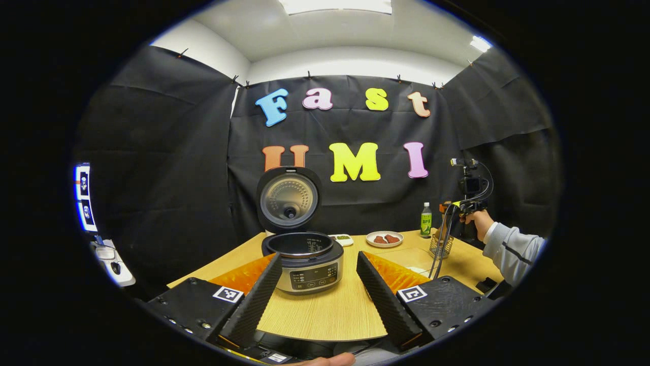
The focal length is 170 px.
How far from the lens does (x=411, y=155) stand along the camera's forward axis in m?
0.983

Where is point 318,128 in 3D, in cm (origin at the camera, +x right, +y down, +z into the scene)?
(-3.5, -42.5, 102.2)

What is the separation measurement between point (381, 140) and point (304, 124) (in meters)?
0.530

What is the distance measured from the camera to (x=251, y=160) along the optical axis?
3.312ft

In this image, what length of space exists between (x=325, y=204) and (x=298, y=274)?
69.2 centimetres

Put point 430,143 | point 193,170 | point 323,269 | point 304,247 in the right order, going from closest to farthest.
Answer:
point 323,269 → point 304,247 → point 193,170 → point 430,143

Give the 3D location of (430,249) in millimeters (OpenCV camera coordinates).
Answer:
(454, 313, 521)

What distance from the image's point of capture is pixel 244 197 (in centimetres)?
101.8

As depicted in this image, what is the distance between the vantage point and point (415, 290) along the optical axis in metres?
0.060

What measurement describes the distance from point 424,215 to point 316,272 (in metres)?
0.657

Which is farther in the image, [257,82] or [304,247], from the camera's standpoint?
[257,82]

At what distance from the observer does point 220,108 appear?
0.858 m

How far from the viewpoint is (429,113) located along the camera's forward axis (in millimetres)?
954

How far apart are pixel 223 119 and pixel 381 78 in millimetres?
1277

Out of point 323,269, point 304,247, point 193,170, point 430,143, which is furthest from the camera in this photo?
point 430,143

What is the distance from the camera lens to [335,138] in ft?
3.349

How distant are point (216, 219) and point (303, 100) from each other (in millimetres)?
1100

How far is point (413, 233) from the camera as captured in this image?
2.585ft

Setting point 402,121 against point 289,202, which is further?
point 402,121

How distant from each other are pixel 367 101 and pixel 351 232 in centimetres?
103.8

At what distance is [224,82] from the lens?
2.679 ft

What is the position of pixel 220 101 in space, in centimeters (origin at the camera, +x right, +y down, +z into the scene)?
(-74.4, -68.3, 84.6)

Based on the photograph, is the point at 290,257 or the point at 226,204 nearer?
the point at 290,257
